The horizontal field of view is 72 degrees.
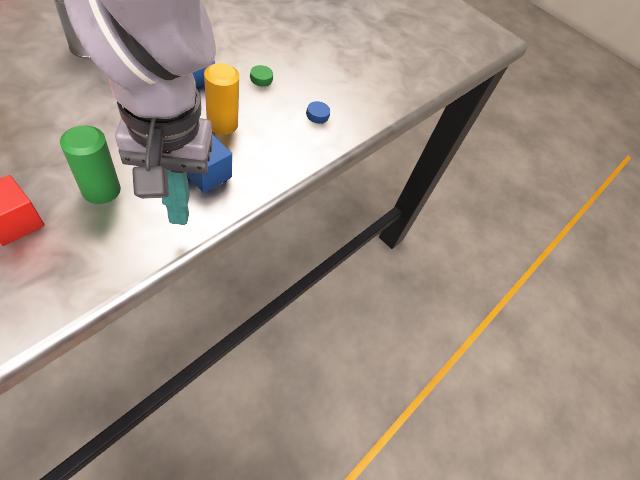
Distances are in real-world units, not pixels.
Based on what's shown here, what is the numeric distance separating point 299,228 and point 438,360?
65.2cm

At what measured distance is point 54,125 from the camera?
0.628 m

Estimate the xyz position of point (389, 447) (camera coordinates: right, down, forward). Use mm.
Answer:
(197, 587, 1252)

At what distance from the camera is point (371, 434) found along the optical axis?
1.263 metres

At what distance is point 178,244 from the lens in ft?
1.835

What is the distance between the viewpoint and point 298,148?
686 millimetres

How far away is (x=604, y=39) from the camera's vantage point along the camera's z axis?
272.1 centimetres

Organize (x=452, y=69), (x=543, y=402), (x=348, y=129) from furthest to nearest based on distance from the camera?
(x=543, y=402), (x=452, y=69), (x=348, y=129)

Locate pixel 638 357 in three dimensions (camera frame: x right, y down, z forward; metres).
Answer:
(1.121, 0.413, 1.558)

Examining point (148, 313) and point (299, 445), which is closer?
point (299, 445)

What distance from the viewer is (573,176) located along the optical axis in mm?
2027

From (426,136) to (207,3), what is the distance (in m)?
1.344

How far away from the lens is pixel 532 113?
2.237 m

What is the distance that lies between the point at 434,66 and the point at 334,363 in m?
0.887

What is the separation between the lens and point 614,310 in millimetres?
1652

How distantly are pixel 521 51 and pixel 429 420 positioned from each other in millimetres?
1015

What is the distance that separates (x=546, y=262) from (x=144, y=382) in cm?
148.6

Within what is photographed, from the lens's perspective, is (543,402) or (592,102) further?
(592,102)

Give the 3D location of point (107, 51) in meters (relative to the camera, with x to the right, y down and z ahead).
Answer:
(-0.144, -0.127, 0.299)

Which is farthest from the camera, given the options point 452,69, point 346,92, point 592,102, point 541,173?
point 592,102

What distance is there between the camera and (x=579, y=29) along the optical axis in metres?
2.788

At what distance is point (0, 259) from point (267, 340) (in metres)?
0.921
